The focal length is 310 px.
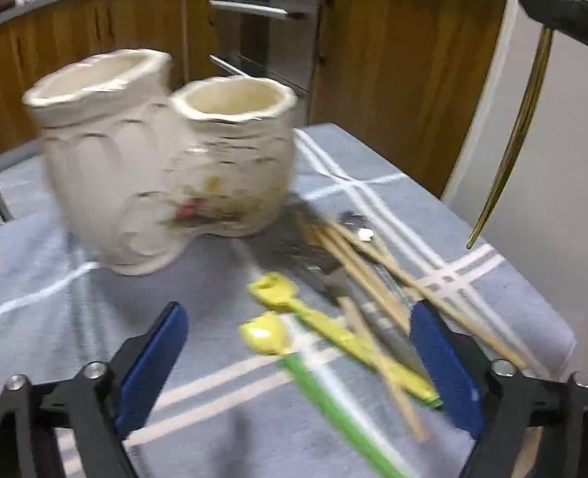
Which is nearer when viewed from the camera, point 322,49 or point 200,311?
point 200,311

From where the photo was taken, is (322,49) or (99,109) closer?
(99,109)

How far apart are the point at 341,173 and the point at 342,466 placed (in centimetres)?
23.9

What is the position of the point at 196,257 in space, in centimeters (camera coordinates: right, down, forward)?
(-6.6, 1.3, 20.7)

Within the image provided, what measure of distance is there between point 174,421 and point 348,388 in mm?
93

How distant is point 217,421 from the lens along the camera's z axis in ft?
0.439

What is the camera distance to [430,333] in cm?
9.4

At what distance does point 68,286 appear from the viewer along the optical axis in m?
0.174

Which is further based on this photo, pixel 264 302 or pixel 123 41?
pixel 123 41

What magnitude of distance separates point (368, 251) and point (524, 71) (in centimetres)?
22.4

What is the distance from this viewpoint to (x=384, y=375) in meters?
0.154

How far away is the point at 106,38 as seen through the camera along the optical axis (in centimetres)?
101.9

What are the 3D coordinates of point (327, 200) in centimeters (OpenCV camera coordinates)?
(2.8, -3.2, 25.7)

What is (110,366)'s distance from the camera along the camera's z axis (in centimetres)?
7.1

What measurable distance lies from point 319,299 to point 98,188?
0.472 feet

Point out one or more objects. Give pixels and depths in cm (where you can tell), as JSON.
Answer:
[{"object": "yellow spoon", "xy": [270, 287], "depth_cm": 19.1}, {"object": "cream ceramic two-pot holder", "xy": [158, 155], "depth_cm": 15.4}, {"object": "green handle", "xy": [345, 422], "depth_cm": 13.8}, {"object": "gold fork", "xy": [526, 114]}]

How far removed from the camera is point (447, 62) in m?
0.349

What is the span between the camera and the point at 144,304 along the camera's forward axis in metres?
0.176
